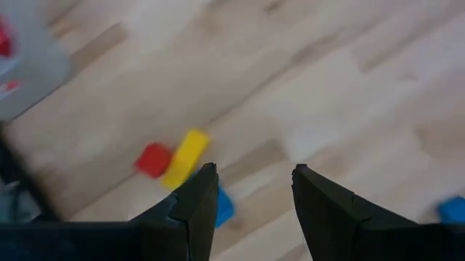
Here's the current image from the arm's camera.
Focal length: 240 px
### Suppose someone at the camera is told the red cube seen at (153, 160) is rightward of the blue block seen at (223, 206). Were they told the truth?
No

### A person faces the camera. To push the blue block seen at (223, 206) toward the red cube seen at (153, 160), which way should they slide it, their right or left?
Right

